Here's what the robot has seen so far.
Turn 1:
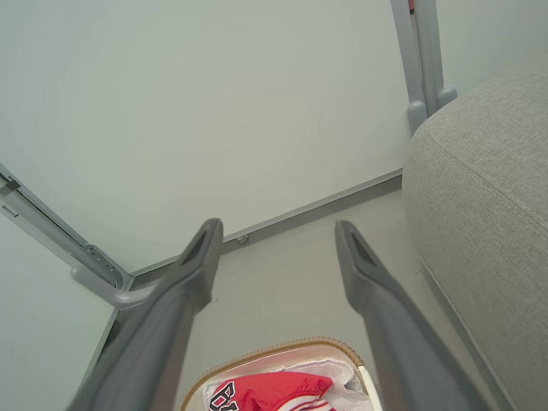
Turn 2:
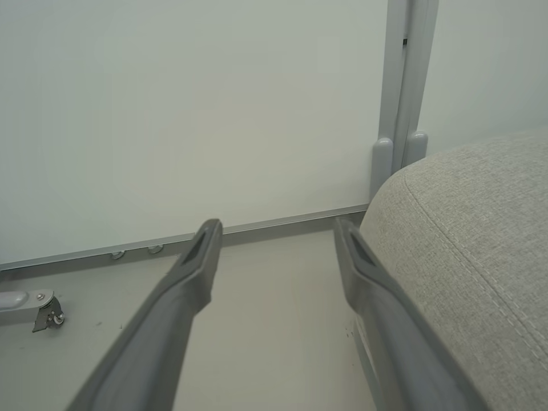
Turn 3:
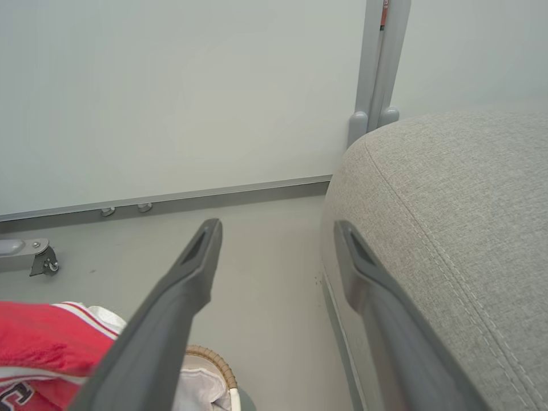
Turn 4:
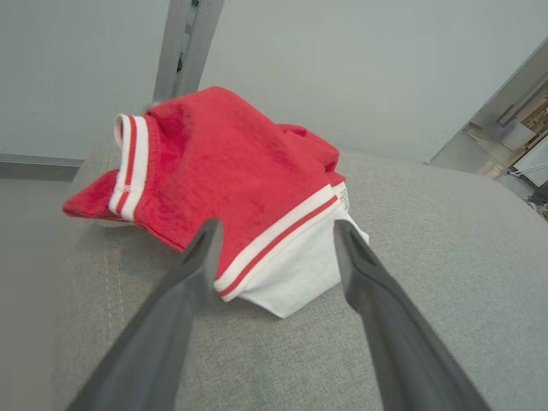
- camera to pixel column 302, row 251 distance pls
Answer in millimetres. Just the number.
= 144
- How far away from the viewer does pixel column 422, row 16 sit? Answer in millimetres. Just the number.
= 537
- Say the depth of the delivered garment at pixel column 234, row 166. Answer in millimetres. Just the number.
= 140
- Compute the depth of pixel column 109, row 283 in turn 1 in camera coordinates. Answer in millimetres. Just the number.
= 768
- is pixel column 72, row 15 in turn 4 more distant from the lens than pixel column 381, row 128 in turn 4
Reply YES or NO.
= NO
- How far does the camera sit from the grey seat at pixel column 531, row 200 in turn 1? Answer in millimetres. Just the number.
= 210
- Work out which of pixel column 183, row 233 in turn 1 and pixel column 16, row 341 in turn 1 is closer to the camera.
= pixel column 16, row 341 in turn 1
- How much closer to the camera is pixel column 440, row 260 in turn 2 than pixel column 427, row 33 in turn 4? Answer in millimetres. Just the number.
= 373
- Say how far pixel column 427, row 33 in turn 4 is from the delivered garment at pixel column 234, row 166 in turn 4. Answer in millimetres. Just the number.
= 644
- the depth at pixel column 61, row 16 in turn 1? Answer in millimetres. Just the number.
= 447
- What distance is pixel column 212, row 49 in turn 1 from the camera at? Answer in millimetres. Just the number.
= 504
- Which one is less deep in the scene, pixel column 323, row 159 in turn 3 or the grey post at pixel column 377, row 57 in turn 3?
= grey post at pixel column 377, row 57 in turn 3
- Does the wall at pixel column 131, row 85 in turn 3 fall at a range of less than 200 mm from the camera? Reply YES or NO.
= NO
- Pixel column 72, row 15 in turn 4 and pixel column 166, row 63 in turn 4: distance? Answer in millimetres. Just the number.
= 136
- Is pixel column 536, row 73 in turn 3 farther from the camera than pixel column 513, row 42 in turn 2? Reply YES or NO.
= YES
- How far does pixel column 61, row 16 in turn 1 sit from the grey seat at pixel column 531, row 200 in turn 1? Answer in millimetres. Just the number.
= 687
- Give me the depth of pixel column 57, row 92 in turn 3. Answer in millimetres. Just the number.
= 469
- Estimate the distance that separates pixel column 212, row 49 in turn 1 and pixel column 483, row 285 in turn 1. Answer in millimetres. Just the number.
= 534
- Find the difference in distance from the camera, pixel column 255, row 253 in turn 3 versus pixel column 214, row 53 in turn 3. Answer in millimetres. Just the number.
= 123
